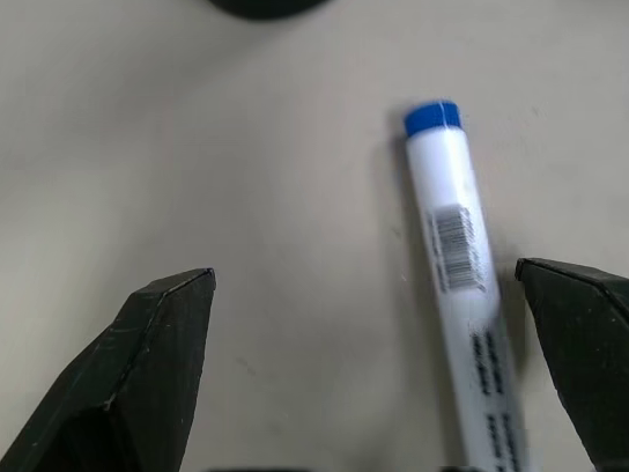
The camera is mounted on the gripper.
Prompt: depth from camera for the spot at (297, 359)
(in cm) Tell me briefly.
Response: Maybe 11.2 cm.

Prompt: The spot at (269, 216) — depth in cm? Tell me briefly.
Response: That's 12.2 cm.

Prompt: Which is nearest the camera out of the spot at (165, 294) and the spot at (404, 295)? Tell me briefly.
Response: Pretty sure it's the spot at (165, 294).

